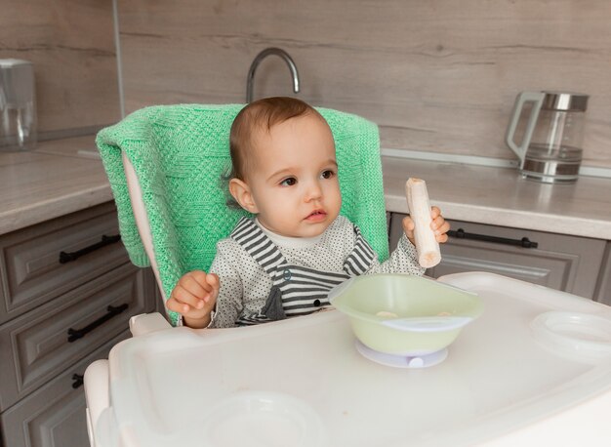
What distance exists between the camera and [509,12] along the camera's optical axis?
144cm

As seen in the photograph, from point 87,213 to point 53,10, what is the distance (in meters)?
0.84

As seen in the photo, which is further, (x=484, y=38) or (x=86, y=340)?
(x=484, y=38)

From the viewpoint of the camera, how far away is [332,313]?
25.7 inches

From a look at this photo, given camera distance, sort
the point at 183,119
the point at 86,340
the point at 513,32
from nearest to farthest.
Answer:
the point at 183,119 → the point at 86,340 → the point at 513,32

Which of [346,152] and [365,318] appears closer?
[365,318]

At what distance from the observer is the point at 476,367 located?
0.53 meters

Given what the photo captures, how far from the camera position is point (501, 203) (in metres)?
1.15

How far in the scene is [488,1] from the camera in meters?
1.45

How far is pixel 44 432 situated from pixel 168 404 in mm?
826

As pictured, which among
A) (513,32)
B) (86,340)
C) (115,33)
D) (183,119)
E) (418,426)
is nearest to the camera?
(418,426)

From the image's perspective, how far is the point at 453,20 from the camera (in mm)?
1493

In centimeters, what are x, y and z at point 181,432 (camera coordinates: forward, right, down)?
(42, -10, 17)

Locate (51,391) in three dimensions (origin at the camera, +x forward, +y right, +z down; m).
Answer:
(1.11, -0.54, 0.35)

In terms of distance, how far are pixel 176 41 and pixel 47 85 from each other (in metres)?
0.44

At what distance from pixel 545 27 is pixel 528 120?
25 cm

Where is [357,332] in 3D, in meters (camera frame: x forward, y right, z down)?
(0.54, 0.05, 0.11)

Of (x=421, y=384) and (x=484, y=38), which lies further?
(x=484, y=38)

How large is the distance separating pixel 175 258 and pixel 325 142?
0.30 m

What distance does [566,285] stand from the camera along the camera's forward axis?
1.14 meters

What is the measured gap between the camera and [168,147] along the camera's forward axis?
854 millimetres

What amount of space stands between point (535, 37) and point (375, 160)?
756mm

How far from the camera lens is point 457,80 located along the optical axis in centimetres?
153
